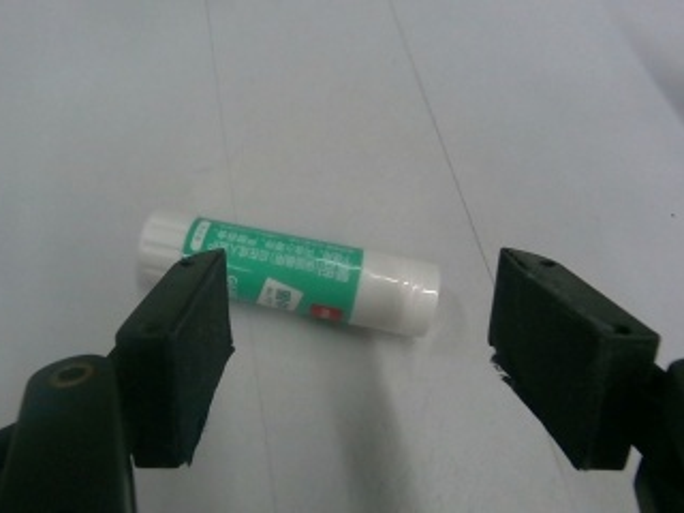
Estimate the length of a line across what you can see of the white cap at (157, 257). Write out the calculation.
True size ≈ 2.5 cm
Endpoints: (149, 283), (172, 212)
Apparent size = √((172 − 149)² + (283 − 212)²) = 75 px
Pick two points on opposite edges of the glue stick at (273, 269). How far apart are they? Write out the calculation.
True size ≈ 9.5 cm
Endpoints: (140, 241), (435, 303)
Apparent size = √((435 − 140)² + (303 − 241)²) = 301 px
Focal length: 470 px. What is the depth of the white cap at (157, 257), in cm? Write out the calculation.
Distance from the camera = focal length × true size ÷ apparent size = 470 × 2.5 ÷ 75 = 15.7 cm
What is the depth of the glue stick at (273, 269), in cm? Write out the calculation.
Distance from the camera = focal length × true size ÷ apparent size = 470 × 9.5 ÷ 301 = 14.8 cm
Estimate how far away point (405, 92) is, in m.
0.21
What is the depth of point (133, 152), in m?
0.19
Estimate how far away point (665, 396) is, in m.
0.07
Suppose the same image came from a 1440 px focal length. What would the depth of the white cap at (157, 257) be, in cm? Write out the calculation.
Distance from the camera = focal length × true size ÷ apparent size = 1440 × 2.5 ÷ 75 = 48.0 cm
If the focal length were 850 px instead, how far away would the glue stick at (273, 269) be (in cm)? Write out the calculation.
Distance from the camera = focal length × true size ÷ apparent size = 850 × 9.5 ÷ 301 = 26.8 cm
